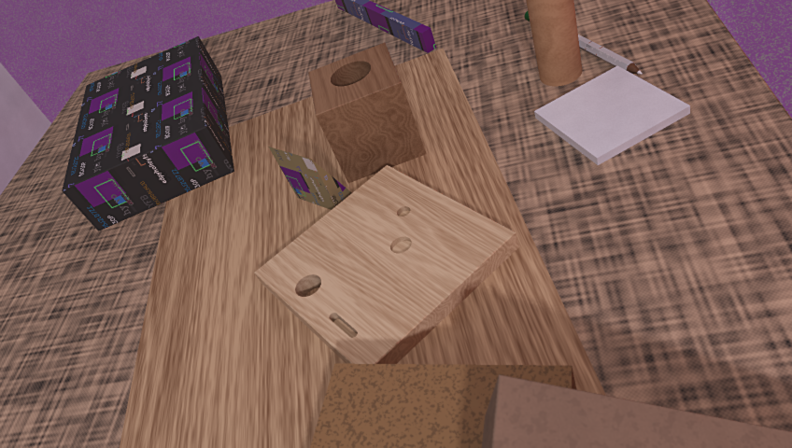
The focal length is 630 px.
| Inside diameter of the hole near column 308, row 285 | 17 mm |
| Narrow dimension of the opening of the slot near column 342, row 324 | 5 mm |
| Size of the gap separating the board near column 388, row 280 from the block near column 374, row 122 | 12 mm |
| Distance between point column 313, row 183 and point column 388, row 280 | 104 mm |
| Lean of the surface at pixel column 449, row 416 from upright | 90 degrees |
